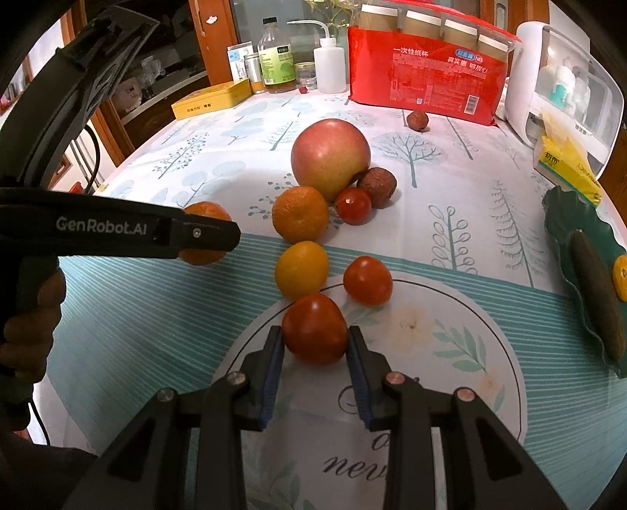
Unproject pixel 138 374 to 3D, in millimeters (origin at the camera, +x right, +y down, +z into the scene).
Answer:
(-129, 76, 128)

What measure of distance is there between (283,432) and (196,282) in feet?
0.403

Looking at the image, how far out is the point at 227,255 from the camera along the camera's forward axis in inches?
7.00

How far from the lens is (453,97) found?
0.904 feet

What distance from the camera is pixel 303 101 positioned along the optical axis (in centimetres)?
37.1

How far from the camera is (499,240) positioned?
6.42 inches

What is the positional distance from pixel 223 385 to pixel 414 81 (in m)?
0.440

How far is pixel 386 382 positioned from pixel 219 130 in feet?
1.376

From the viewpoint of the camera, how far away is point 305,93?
0.406 metres

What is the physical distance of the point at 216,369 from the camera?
0.427ft

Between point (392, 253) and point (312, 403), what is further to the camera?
point (392, 253)

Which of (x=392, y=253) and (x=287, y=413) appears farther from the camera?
(x=392, y=253)

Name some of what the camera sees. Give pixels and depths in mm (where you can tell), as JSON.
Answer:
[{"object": "red tomato", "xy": [314, 328], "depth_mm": 105}, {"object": "green dish", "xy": [568, 219]}, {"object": "big apple", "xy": [330, 153], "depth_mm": 156}]

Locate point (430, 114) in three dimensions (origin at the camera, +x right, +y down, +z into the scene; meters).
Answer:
(0.201, -0.270, 0.316)

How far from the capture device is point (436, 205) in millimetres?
189

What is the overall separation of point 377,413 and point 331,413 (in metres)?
0.059

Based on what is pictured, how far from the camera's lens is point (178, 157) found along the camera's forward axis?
0.295 m

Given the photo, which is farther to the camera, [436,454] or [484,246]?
[484,246]
